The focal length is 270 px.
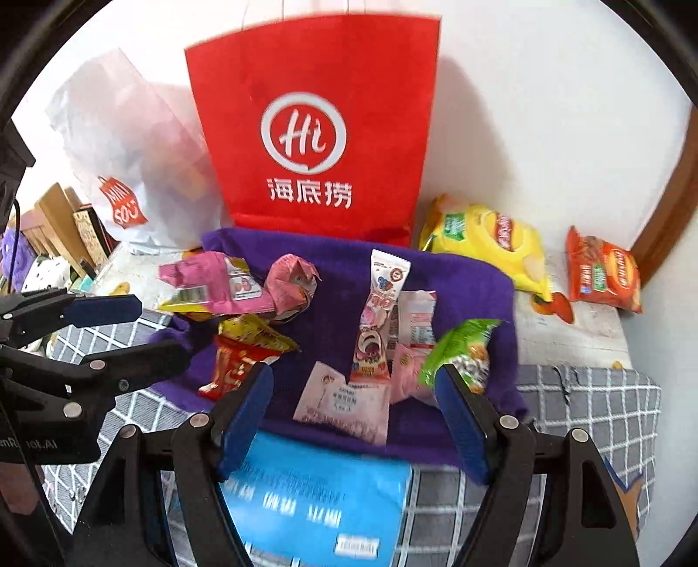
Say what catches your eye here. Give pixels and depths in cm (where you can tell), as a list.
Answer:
- stiff red paper bag (314,131): 20.7 cm
- puffy green bag (458,349): 18.9 cm
- glossy yellow chip bag (488,244): 29.2 cm
- red packet (231,370): 18.8 cm
- soft white bag (126,143)
- smooth blue packet (314,493): 12.8 cm

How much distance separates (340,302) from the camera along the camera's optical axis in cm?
28.0

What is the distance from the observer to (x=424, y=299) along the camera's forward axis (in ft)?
0.872

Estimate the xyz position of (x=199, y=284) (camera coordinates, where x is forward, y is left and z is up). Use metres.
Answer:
(0.196, 0.128, 0.010)

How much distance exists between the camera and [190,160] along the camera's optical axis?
0.259m

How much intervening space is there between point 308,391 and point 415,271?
168mm

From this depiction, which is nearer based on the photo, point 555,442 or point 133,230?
point 555,442

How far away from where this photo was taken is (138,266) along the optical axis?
323mm

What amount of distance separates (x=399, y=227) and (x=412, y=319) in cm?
9.6

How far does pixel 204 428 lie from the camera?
0.066 metres

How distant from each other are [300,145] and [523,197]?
0.311m

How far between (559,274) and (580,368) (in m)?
0.169

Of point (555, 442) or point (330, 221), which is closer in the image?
point (555, 442)

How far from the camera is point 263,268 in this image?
30.3 centimetres

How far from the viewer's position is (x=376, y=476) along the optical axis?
0.137 meters

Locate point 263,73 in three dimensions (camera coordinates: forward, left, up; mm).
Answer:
(161, 78, 192)

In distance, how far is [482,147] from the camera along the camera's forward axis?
280 millimetres

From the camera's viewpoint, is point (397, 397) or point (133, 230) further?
point (133, 230)
